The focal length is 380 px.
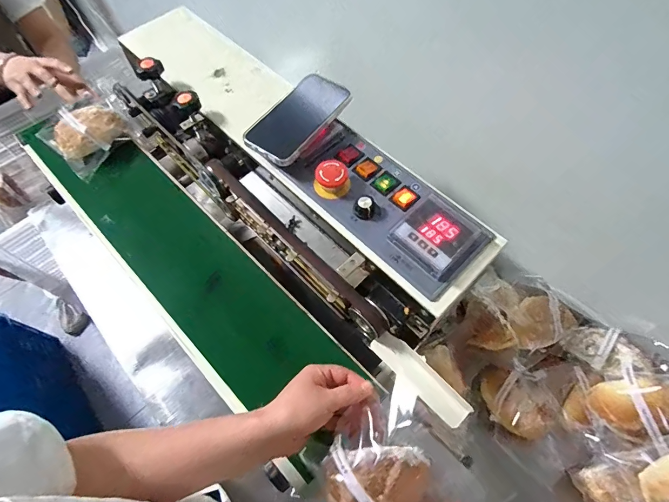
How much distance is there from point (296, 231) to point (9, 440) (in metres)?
0.33

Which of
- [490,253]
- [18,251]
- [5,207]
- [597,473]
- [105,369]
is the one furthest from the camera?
[105,369]

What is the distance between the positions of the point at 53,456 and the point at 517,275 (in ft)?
2.12

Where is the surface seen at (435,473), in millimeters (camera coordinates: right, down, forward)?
(133, 291, 500)

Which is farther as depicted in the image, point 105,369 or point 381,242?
point 105,369

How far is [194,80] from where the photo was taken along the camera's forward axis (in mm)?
569

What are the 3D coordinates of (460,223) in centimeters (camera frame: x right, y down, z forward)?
(14.3, -3.1, 43.4)

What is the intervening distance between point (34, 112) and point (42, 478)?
39.15 inches

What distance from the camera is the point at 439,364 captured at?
52.5 centimetres

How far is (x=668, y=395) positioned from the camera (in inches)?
18.75

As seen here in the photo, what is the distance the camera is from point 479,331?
21.50 inches

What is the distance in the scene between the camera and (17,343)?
1288 millimetres

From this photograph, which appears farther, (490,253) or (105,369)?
(105,369)

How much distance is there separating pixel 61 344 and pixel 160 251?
1.15m

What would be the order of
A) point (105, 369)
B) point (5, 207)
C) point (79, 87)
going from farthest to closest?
point (105, 369) → point (5, 207) → point (79, 87)

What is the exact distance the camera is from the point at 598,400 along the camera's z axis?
52.0 cm

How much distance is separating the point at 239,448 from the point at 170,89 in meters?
0.49

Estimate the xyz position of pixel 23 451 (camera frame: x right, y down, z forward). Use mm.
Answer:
(-223, 144, 273)

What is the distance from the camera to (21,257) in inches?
33.07

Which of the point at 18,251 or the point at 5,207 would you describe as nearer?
the point at 18,251

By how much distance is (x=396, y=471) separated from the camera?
0.36 metres

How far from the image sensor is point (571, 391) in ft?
1.86
